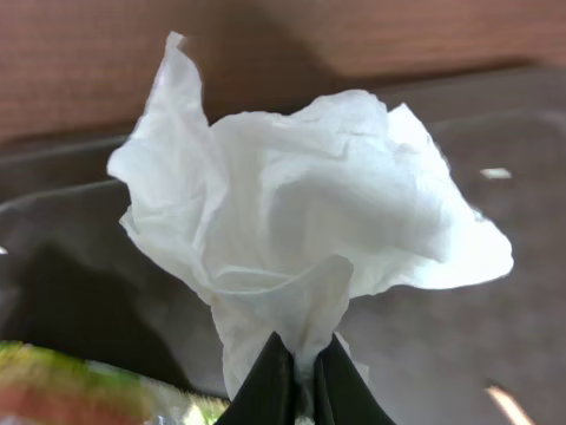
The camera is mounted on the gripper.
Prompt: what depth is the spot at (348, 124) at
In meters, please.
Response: Approximately 0.143 meters.

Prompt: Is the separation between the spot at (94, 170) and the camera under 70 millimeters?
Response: no

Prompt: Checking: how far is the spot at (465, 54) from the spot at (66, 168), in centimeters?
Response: About 17.3 centimeters, straight-line.

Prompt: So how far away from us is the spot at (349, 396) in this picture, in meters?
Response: 0.062 meters or so.

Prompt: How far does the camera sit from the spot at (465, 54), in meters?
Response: The camera is 0.169 meters from the spot at (465, 54).

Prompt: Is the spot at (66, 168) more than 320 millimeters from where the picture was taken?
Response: no

